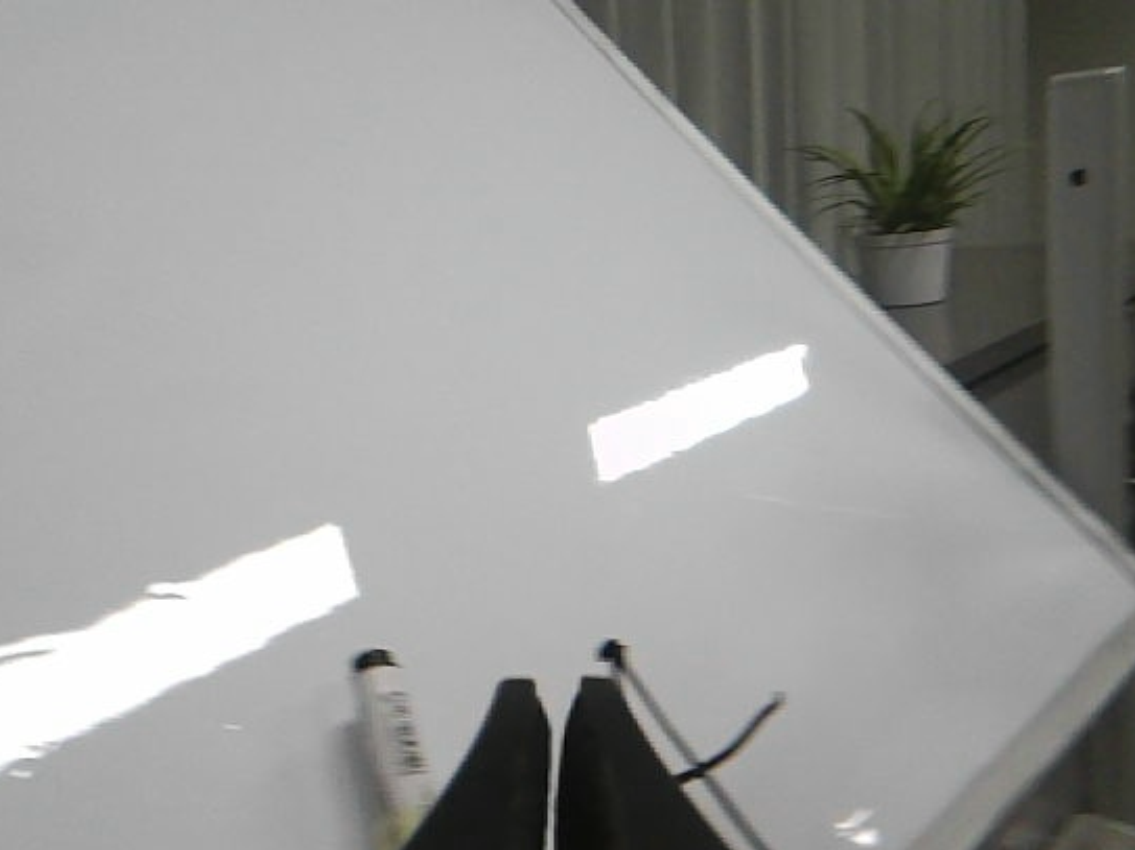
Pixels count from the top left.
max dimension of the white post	0.25m
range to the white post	0.57m
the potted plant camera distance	1.87m
